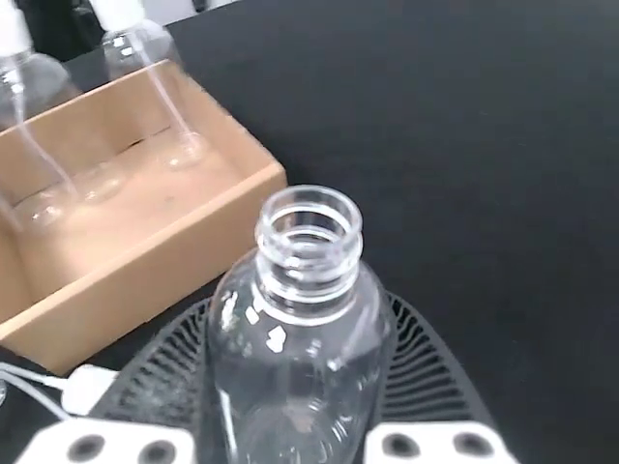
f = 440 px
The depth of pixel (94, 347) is 22.6 centimeters.
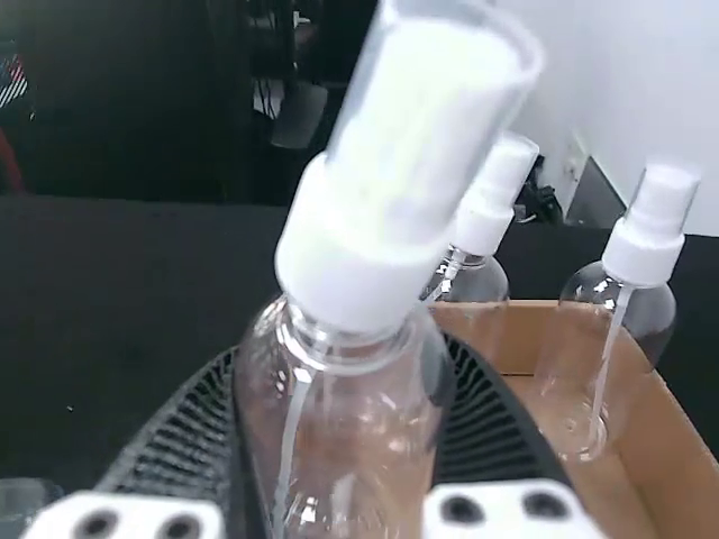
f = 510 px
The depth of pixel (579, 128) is 135.1 centimeters.
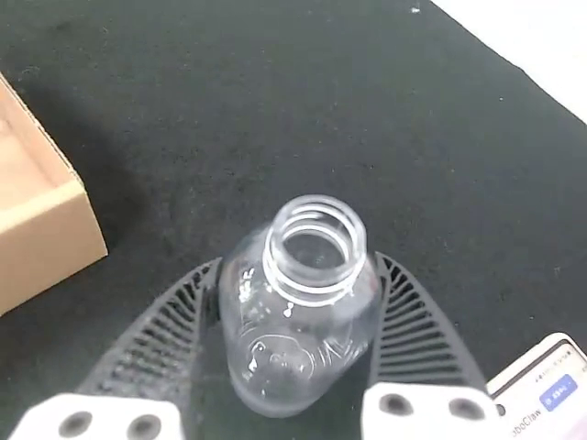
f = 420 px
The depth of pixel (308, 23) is 32.9 centimeters.
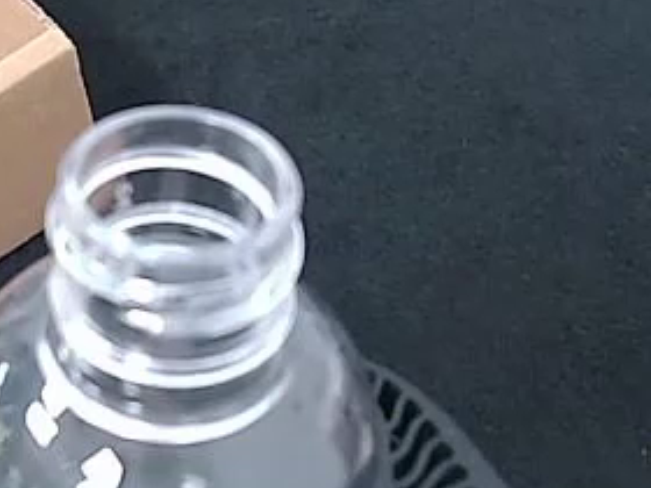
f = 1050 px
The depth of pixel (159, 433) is 9.3 centimeters.
